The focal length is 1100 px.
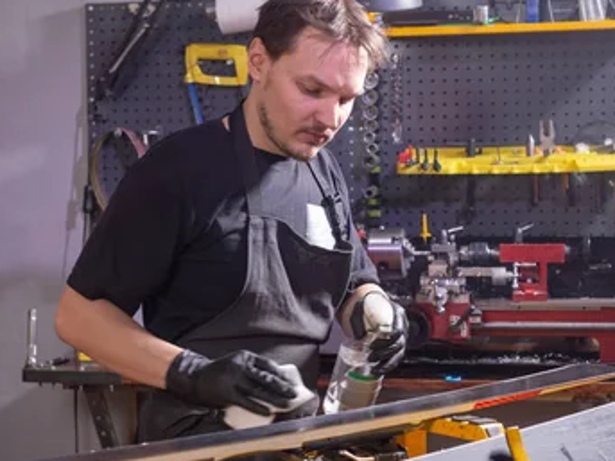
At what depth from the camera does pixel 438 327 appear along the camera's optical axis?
9.57 feet

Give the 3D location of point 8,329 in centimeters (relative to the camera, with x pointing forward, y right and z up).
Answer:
(350, -96, -32)

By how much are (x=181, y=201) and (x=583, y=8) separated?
1.74 metres

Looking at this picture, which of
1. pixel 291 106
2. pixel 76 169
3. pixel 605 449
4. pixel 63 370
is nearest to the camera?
pixel 605 449

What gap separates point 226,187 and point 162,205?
0.14 metres

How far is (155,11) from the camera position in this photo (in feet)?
10.8

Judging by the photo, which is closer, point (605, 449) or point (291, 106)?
point (605, 449)

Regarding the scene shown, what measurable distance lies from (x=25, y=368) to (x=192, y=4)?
4.03 ft

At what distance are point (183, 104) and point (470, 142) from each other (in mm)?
882

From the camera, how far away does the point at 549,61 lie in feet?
10.8

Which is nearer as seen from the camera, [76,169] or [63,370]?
[63,370]

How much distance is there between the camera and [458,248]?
3.06 meters

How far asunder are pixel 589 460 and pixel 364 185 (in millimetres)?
1897

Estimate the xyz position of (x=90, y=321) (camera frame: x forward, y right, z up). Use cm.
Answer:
(180, -36, -15)

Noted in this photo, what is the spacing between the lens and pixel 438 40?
3.32 metres

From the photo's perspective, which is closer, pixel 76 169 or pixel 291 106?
pixel 291 106

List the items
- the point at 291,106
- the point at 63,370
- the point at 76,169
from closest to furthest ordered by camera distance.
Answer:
1. the point at 291,106
2. the point at 63,370
3. the point at 76,169

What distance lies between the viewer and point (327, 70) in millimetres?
1866

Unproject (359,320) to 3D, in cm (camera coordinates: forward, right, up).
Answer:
(203, 10, -17)

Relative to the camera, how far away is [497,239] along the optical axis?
3.20m

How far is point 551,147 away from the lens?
3.16 meters

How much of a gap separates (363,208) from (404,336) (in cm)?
137

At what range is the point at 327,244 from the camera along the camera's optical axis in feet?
6.78
